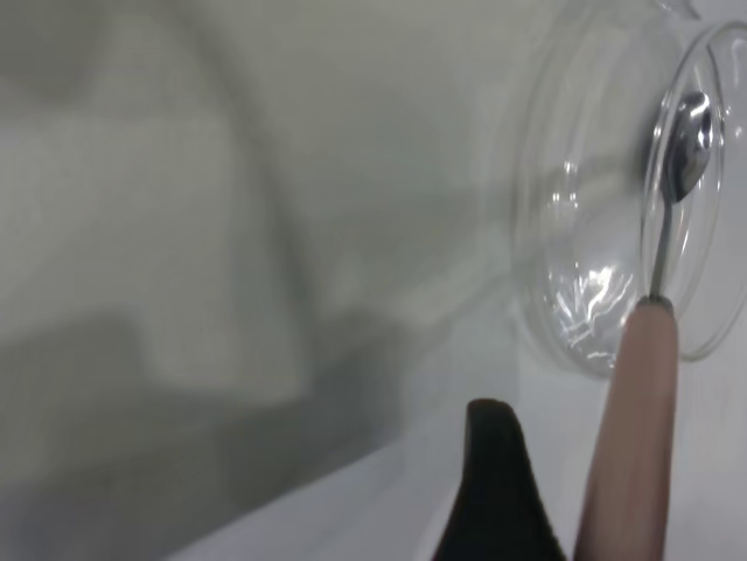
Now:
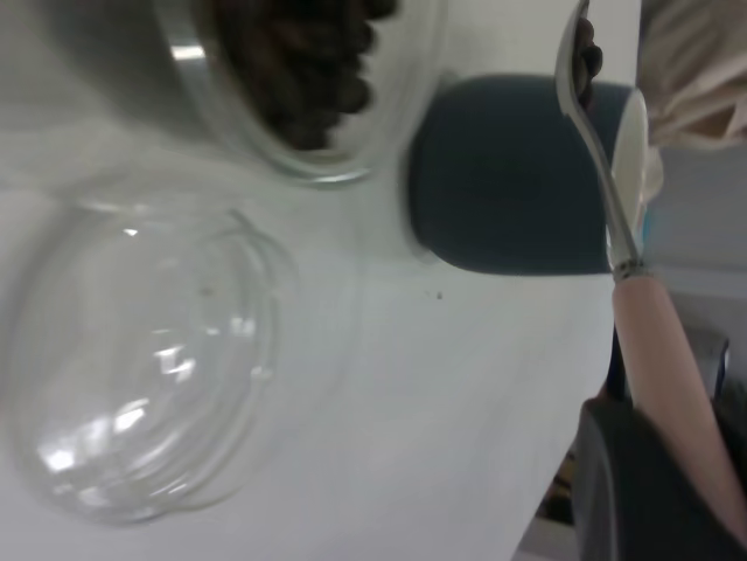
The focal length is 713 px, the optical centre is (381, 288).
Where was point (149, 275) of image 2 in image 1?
[625, 62]
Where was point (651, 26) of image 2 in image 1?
out of view
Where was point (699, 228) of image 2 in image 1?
out of view
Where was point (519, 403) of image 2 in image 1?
out of view
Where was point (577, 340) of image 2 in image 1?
out of view
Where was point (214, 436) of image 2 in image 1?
[641, 279]
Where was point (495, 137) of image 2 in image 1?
out of view
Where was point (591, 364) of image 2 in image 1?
out of view
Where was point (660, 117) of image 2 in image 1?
out of view
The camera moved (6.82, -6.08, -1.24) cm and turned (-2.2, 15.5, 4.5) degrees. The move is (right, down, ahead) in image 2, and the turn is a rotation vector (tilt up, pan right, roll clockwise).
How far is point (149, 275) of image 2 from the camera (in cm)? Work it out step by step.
In image 1: (625, 62)
Lens distortion: small
With the camera's turn undone = (625, 62) rotated by (2.2, -15.5, -4.5) degrees = (407, 33)
Shift in x = 407 - 149 = 258 px
Pixels from centre = 407 - 381 = 26 px
Depth = (focal length * move right - pixels from centre * move ahead) / shift = (713 * 6.82 - 26 * (-1.24)) / 258 = (4862.66 - (-32.24)) / 258 = 4894.9 / 258 = 19.0 cm
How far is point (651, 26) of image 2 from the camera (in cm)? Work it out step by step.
In image 1: out of view, so can't triangulate
Depth: about 94.0 cm
